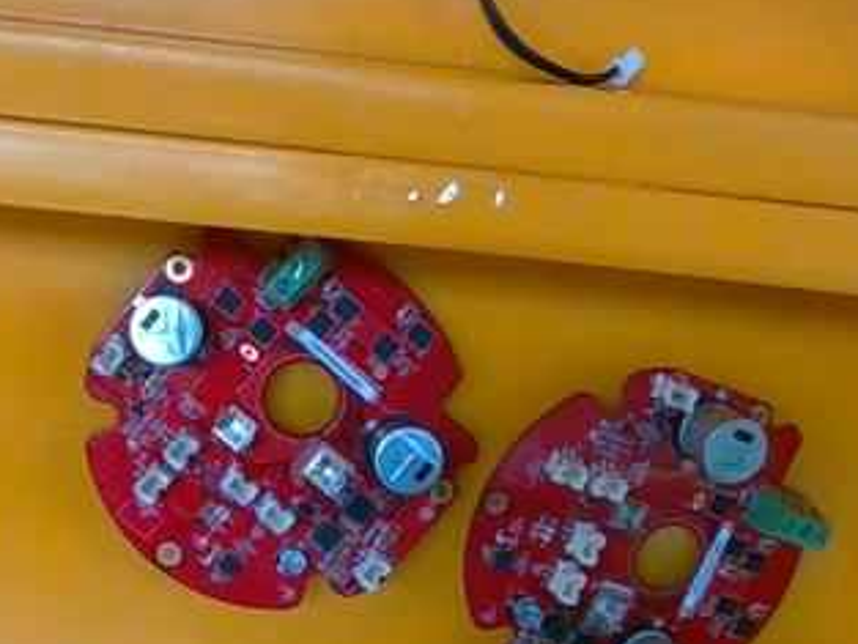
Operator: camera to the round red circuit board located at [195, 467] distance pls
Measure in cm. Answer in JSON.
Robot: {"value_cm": 26.0}
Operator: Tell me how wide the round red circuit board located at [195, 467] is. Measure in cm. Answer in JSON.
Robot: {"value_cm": 9.1}
